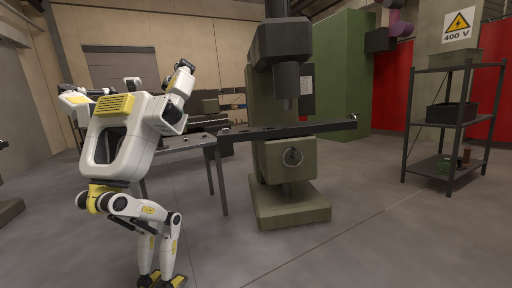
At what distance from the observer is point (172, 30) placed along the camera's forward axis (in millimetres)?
8472

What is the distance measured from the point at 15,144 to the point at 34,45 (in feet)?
13.840

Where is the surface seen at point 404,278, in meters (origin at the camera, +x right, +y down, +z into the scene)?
(0.999, 0.905, 1.320)

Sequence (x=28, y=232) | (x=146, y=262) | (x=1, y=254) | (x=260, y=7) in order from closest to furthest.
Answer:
(x=146, y=262) < (x=1, y=254) < (x=28, y=232) < (x=260, y=7)

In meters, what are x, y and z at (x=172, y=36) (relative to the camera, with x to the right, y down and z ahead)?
(-3.621, -4.662, 8.509)

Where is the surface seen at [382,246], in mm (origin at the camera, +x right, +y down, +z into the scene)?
(1031, 835, 1599)

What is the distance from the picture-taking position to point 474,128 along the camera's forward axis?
143.43 inches

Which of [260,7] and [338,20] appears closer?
[338,20]

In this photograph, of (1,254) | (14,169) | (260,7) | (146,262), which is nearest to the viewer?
(146,262)

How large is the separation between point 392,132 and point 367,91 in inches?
58.89

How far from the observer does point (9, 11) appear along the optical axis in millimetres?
5756

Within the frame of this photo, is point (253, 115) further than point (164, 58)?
No

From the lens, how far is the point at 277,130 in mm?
1744

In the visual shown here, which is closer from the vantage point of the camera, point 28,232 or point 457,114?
point 457,114

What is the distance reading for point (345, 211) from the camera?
2.099 m

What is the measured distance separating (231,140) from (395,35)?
14.518ft

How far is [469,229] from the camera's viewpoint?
5.553ft

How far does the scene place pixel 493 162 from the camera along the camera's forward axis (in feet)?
9.658

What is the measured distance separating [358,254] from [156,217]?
4.974ft

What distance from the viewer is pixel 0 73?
480.7 centimetres

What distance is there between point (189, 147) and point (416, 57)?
505.5 centimetres

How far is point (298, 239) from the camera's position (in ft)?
5.777

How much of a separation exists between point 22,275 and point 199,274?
1.537 m
